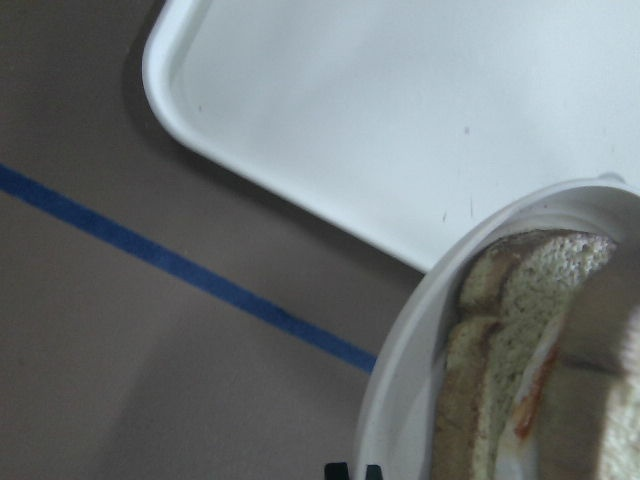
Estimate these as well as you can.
From this vantage point, how far off is the spot at x=101, y=267? 21.3 centimetres
Give me the depth of the spot at x=477, y=162. 26.9 centimetres
Quick sanity check: the spot at x=286, y=157 more than 60 centimetres out from the camera? Nope
please estimate depth for the spot at x=348, y=81 24.1 centimetres
the camera and the spot at x=324, y=170 less than 10 centimetres apart? Nope
What is the Euclidean distance between the spot at x=61, y=54 and the spot at x=477, y=162? 21.7 centimetres
Tell me the distance from the viewpoint to the spot at x=61, y=54. 20.1 centimetres
